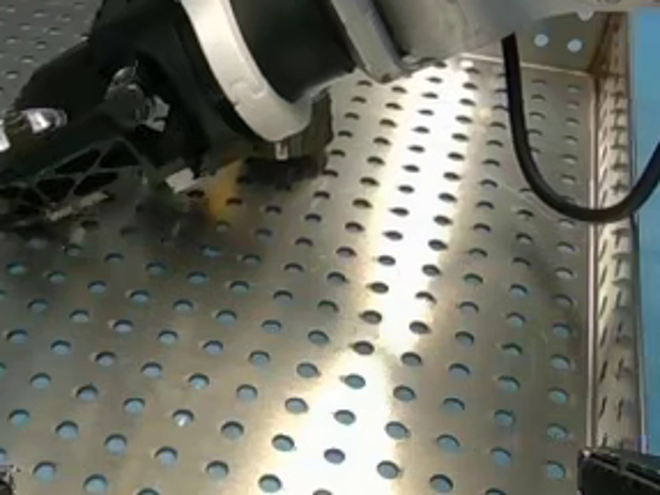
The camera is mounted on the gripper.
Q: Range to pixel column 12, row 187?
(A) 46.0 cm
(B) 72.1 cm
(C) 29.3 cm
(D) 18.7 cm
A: (C)
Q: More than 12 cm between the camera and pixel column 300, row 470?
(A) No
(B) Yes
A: (B)
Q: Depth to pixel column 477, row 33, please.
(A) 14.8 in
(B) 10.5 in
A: (B)
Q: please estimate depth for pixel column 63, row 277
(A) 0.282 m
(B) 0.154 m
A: (A)
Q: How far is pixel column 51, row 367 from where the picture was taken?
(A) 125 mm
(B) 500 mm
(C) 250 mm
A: (C)
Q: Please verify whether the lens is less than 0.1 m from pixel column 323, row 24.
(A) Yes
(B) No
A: (B)
